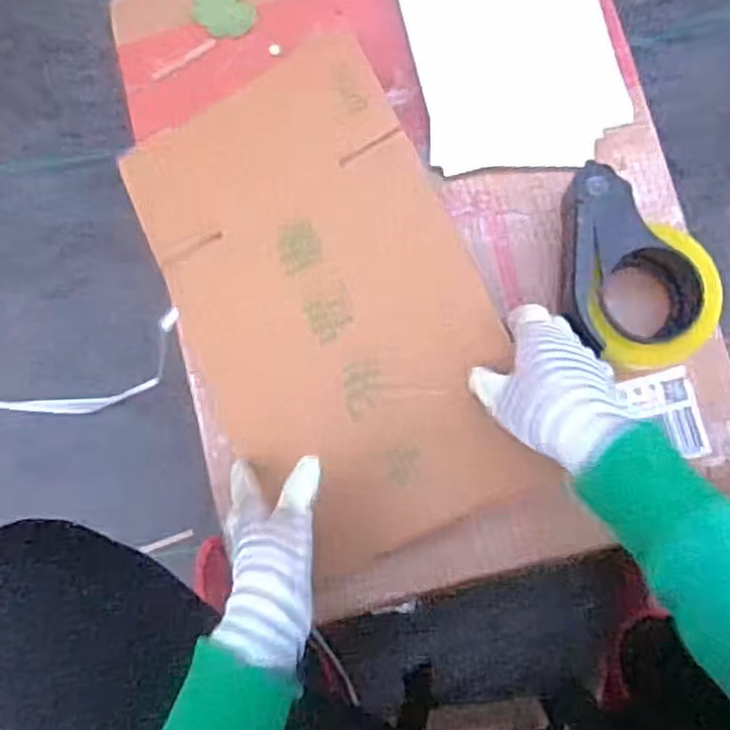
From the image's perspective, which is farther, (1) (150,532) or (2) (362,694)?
(1) (150,532)

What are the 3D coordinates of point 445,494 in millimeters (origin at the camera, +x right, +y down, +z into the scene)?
(62, 100, 577)

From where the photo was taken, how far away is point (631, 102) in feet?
2.17

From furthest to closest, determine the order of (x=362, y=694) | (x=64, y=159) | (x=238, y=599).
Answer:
1. (x=64, y=159)
2. (x=362, y=694)
3. (x=238, y=599)

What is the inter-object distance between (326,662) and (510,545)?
0.25m

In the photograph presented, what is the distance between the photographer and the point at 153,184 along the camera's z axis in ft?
2.13

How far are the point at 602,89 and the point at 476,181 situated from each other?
13.7cm

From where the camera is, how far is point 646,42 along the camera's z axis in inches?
36.91

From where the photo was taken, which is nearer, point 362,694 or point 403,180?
point 403,180

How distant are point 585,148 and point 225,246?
325 millimetres

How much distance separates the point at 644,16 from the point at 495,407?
0.68m

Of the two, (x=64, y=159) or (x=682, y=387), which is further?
(x=64, y=159)

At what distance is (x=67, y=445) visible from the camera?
2.854 feet

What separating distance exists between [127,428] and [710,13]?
0.85m

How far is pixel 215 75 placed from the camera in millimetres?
690

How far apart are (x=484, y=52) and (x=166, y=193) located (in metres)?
0.31

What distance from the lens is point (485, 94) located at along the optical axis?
0.66 m

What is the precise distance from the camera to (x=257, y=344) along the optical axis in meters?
0.62

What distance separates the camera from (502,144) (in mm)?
659

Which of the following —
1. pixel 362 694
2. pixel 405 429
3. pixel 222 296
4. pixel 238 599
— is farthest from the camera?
pixel 362 694

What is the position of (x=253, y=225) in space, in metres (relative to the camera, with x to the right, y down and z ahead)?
(-0.094, -0.117, 0.628)

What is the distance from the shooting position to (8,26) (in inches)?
37.40

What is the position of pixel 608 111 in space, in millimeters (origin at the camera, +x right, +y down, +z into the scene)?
(214, -223, 659)
